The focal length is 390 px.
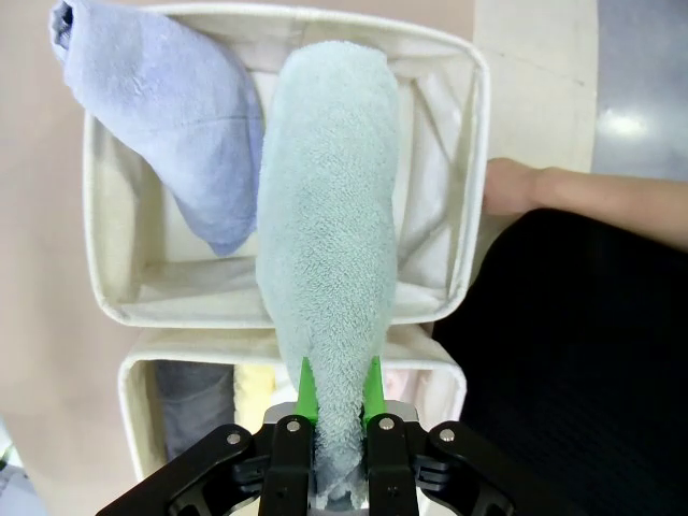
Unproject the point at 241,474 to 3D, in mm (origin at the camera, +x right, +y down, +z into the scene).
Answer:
(-28, 56, 93)

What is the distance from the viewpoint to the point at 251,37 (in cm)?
25.5

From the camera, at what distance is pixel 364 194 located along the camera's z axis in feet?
0.54

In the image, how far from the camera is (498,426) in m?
0.35

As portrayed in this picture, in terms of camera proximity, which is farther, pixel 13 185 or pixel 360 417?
pixel 13 185

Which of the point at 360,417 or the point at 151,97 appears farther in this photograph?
the point at 151,97

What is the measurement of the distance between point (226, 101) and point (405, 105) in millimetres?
183

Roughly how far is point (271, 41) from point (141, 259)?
0.702ft

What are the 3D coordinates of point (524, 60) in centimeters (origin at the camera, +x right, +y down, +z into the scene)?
(68.2, -78.4, 122.4)

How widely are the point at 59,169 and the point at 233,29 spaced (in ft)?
0.79

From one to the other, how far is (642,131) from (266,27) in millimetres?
1980

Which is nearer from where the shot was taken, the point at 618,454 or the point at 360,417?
the point at 360,417

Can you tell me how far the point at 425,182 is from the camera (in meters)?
0.36

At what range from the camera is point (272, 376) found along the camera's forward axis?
0.32 m

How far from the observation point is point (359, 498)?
109mm

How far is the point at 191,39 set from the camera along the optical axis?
20.7cm

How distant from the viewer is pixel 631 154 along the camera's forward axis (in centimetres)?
143.8

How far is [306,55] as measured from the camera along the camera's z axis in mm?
208

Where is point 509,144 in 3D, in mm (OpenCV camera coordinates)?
(612, -456, 1314)

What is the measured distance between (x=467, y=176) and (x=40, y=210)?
0.43 metres

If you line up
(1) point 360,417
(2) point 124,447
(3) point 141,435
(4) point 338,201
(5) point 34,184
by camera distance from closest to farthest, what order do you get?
1. (1) point 360,417
2. (4) point 338,201
3. (3) point 141,435
4. (5) point 34,184
5. (2) point 124,447

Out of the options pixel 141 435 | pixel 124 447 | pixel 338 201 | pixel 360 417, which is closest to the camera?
pixel 360 417

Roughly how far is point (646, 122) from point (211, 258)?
2.06 metres
